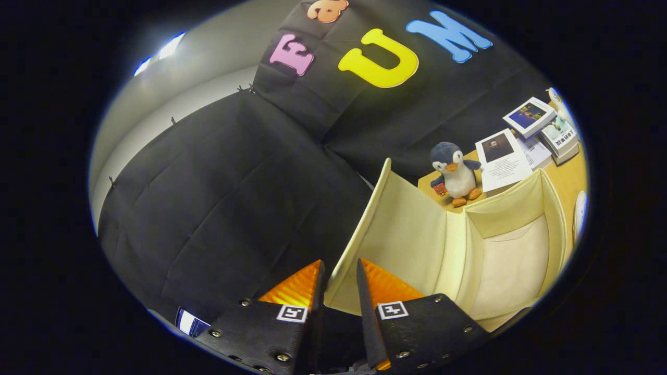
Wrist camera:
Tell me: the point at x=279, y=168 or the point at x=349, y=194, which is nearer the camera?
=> point at x=279, y=168
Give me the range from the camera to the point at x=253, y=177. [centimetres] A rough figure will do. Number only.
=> 67
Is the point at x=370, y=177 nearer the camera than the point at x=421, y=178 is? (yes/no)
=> no
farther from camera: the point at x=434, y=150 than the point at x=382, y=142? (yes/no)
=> no
